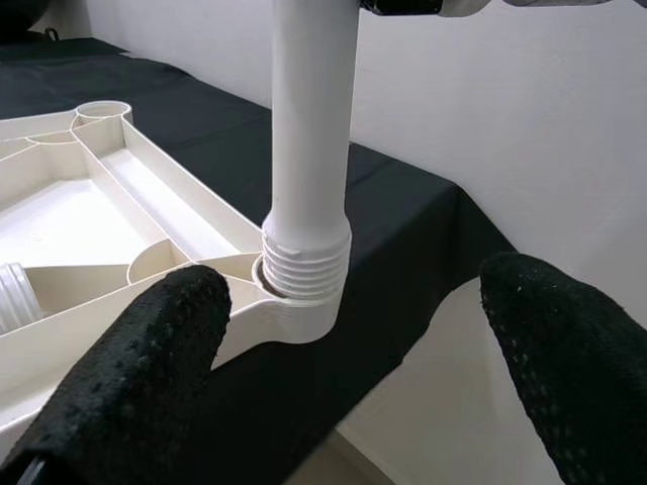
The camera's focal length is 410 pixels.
Query: Tell me the distance between the surface at (95, 247) and the surface at (622, 355). Give it in m.
Result: approx. 0.311 metres
Query: Which is the closer of the two, the surface at (419, 260) or the surface at (95, 247)?
Result: the surface at (95, 247)
Query: Work out how far the surface at (304, 270) is from the camera's viewpoint. Give it in m.
Result: approx. 0.205 metres
Query: depth from camera for the surface at (622, 355)
Give it in m.
Result: approx. 0.062 metres
